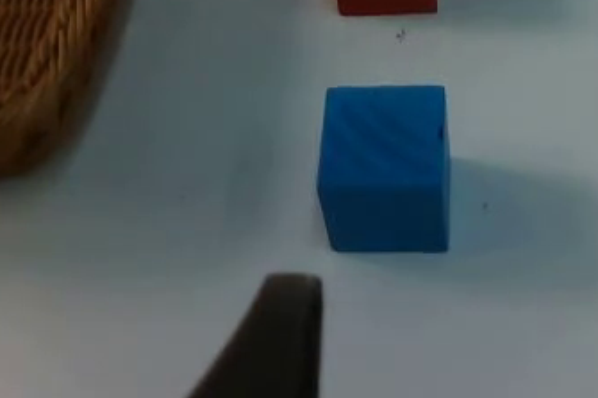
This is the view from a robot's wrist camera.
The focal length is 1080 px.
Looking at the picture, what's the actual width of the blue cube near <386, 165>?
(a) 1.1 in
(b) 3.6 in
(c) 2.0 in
c
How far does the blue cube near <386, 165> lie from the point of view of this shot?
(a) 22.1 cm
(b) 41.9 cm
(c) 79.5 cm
b
